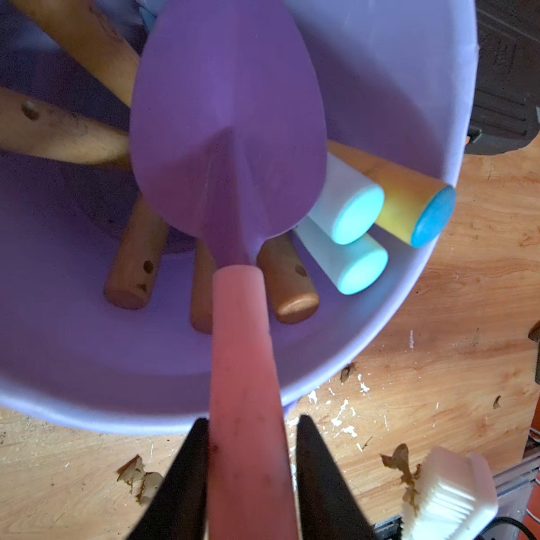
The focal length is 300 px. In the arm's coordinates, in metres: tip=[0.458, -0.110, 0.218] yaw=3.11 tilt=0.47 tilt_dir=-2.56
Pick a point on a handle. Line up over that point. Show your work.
Handle: pixel (251, 499)
Spot straight below the gripper: (214, 369)
Gap right in the picture ≈ -0.011 m (measured parallel to the ground, though from here the point appears right of the landing spot)
Gap up in the picture ≈ 0.010 m (measured parallel to the ground, though from here the point appears below the landing spot)
Picture right, in the arm's axes = (cos(yaw), sin(yaw)) = (cos(3.11), sin(3.11)) = (-1.000, 0.032)
Picture up, in the arm's axes = (-sin(yaw), cos(yaw)) = (-0.032, -1.000)
Move = gap right × picture right + gap up × picture up = -0.011 × (-1.000, 0.032) + 0.010 × (-0.032, -1.000) = (0.011, -0.010) m
Target = tip + move = (0.458, -0.110) + (0.011, -0.010) = (0.469, -0.120) m
Length of the move = √(0.011² + (-0.010)²) = 0.015 m
Lined up before moving (within 0.02 m)? 0.015 < 0.02, so yes
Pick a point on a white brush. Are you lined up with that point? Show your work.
White brush: pixel (449, 505)
Spot straight below the gripper: (214, 369)
Gap right in the picture ≈ 0.135 m
Gap up in the picture ≈ -0.101 m
Picture right, in the arm's axes = (cos(yaw), sin(yaw)) = (cos(3.11), sin(3.11)) = (-1.000, 0.032)
Picture up, in the arm's axes = (-sin(yaw), cos(yaw)) = (-0.032, -1.000)
Move = gap right × picture right + gap up × picture up = 0.135 × (-1.000, 0.032) + (-0.101) × (-0.032, -1.000) = (-0.132, 0.105) m
Target = tip + move = (0.458, -0.110) + (-0.132, 0.105) = (0.326, -0.005) m
Length of the move = √((-0.132)² + 0.105²) = 0.169 m
Lined up (within 0.02 m)? 0.169 ≥ 0.02, so no
